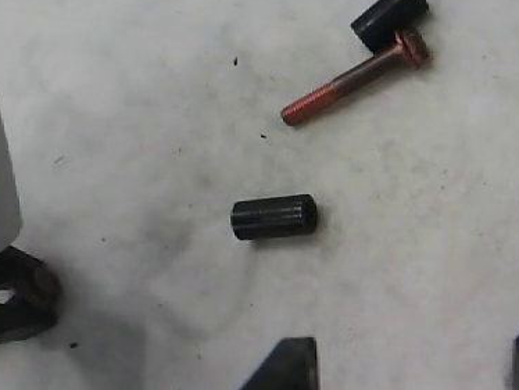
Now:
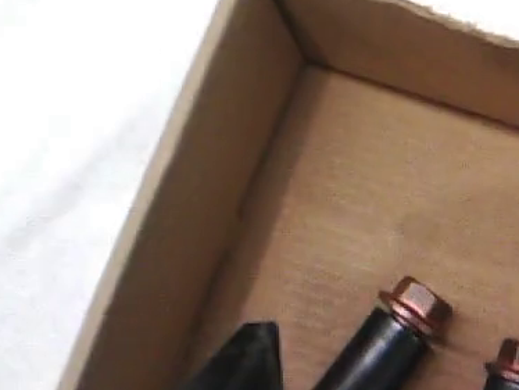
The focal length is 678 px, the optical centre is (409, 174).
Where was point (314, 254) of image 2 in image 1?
out of view
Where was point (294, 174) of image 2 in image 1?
out of view
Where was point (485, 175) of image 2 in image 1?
out of view
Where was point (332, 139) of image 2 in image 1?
out of view
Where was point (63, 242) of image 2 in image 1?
out of view
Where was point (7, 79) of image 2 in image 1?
out of view
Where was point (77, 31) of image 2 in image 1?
out of view
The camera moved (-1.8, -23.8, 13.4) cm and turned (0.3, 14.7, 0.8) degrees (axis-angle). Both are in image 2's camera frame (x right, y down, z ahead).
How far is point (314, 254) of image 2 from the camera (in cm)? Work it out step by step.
Match in image 1: out of view, so can't triangulate
Estimated depth ≈ 19.2 cm
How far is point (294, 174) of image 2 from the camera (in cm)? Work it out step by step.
Match in image 1: out of view, so can't triangulate
Estimated depth ≈ 19.6 cm
